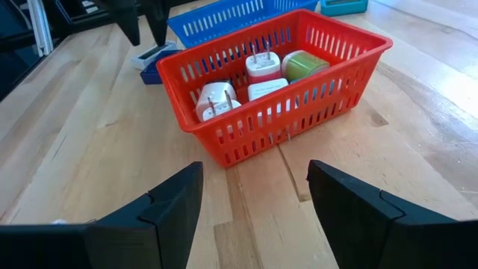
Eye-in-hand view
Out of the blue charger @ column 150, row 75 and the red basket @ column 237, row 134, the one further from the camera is the blue charger.
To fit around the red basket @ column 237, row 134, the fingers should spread 15cm.
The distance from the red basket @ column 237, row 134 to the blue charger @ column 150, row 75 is 19cm.
